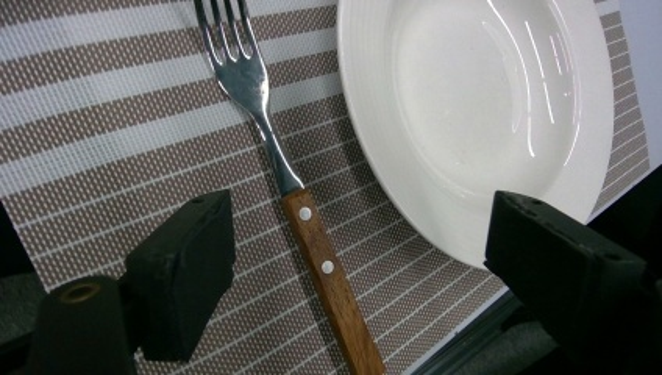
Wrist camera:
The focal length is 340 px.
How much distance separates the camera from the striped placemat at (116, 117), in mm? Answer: 131 mm
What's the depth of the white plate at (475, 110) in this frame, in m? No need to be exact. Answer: 0.21 m
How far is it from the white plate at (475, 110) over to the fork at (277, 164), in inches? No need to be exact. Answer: 5 in
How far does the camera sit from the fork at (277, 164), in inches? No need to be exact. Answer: 6 in
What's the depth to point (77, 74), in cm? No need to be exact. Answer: 13 cm
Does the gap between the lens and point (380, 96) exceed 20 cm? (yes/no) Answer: no
